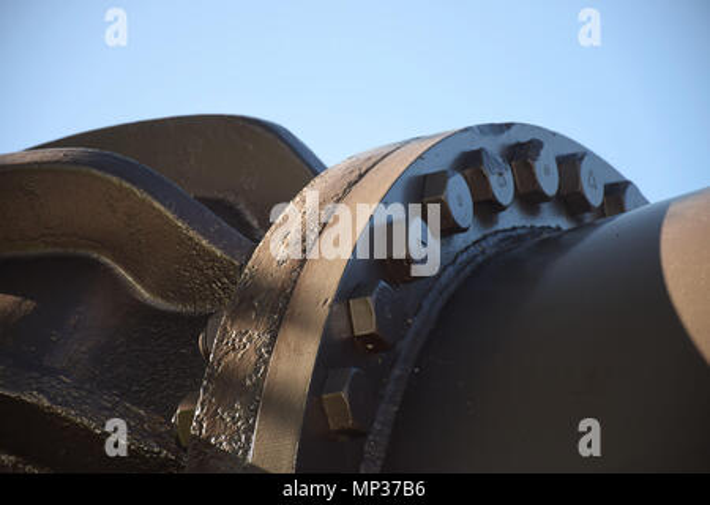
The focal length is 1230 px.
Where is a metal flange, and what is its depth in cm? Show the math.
Location: (311, 302)
Edges: (188, 469), (541, 128)
Span in pixels = √((541 - 188)² + (469 - 128)²) = 491 px
Actual span ≈ 35.0 cm
Distance from the camera = focal length × actual span / span in pixels = 1230 × 35.0 / 491 = 87.7 cm
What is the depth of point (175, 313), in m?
1.107
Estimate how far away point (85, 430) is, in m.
0.948
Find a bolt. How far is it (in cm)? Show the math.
Location: (347, 401)
Edges: (343, 368), (352, 434)
Span in pixels = √((352 - 343)² + (434 - 368)²) = 67 px
Actual span ≈ 4.5 cm
Distance from the camera = focal length × actual span / span in pixels = 1230 × 4.5 / 67 = 82.6 cm
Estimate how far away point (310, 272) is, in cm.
88.1
